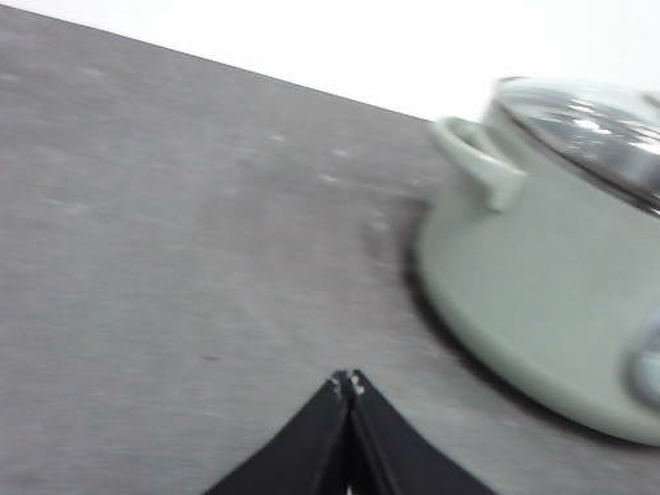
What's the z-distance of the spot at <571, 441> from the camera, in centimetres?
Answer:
32.6cm
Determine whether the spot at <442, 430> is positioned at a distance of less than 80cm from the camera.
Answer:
Yes
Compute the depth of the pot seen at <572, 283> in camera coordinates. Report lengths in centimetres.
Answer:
29.6cm
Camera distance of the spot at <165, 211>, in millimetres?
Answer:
413mm
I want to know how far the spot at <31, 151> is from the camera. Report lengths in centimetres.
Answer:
42.9cm
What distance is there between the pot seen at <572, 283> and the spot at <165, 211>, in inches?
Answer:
10.5in
